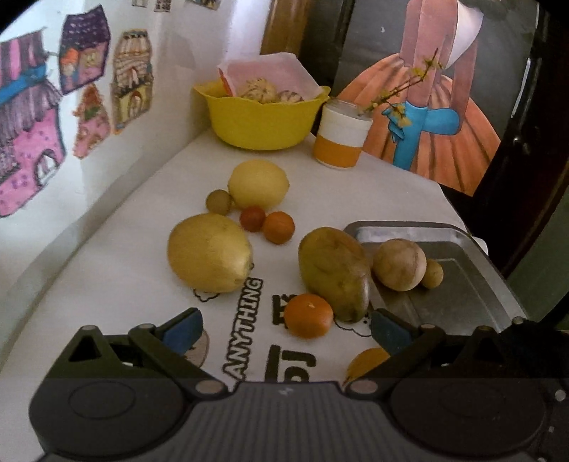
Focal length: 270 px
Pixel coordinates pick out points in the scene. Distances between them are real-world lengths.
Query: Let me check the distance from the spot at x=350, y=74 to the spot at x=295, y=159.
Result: 40.4 cm
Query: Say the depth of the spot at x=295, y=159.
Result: 39.6 cm
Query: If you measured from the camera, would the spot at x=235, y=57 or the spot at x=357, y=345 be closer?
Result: The spot at x=357, y=345
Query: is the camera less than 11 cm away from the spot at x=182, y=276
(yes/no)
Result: No
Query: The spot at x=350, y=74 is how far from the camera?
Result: 57.9 cm
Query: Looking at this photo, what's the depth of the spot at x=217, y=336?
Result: 16.2 cm
